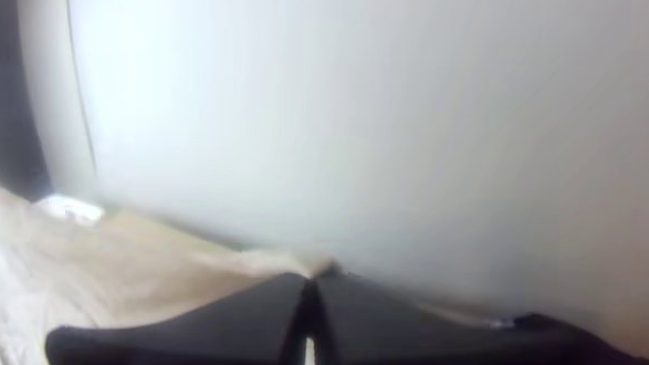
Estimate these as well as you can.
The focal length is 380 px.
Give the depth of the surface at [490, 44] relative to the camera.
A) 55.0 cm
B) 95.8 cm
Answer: A) 55.0 cm
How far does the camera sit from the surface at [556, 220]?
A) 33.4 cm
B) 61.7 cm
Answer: B) 61.7 cm
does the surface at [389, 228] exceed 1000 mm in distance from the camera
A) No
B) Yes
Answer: A) No
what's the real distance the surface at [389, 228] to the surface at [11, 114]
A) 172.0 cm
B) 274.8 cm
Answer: A) 172.0 cm
